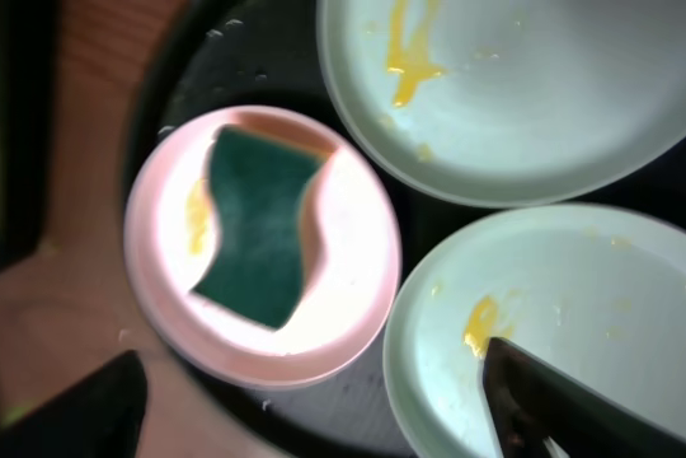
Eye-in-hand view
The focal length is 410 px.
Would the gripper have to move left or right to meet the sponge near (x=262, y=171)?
Left, judging by the image.
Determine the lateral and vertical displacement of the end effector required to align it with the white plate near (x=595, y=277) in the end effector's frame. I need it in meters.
Go 0.158 m right and 0.045 m down.
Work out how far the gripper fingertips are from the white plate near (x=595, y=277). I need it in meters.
approx 0.203 m
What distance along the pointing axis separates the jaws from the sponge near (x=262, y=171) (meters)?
0.157 m from the fingertips.
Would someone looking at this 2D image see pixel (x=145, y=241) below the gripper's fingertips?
No.
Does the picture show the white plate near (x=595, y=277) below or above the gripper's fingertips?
In the picture, the white plate near (x=595, y=277) is above the gripper's fingertips.
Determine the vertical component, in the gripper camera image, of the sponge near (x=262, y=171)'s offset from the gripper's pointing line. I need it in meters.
A correction of 0.002 m up.
